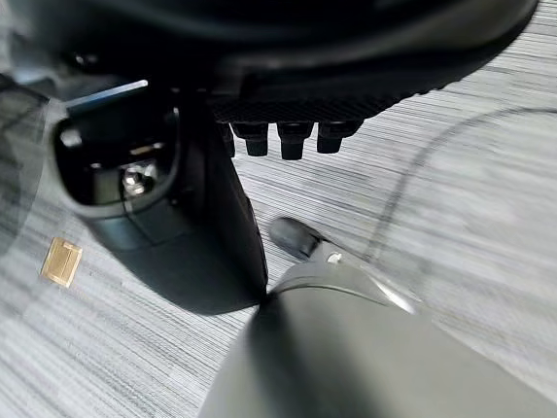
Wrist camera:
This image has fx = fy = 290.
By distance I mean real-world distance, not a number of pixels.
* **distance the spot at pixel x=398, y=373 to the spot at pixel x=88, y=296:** 88.6 cm
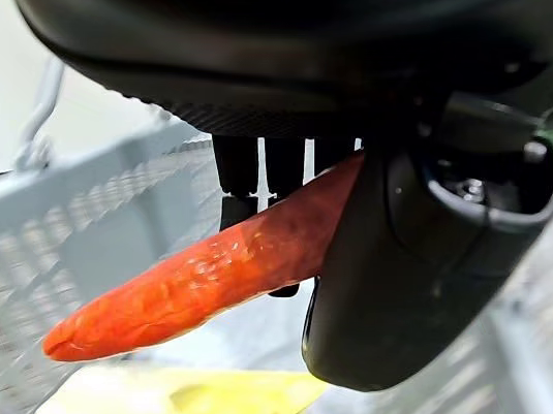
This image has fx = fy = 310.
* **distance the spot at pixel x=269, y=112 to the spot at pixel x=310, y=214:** 4.1 cm
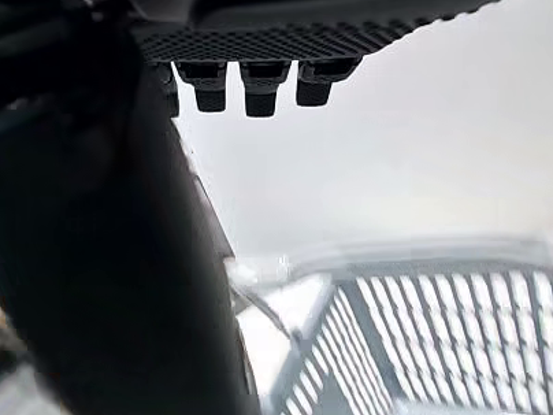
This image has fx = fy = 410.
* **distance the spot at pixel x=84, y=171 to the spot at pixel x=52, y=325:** 2.6 cm
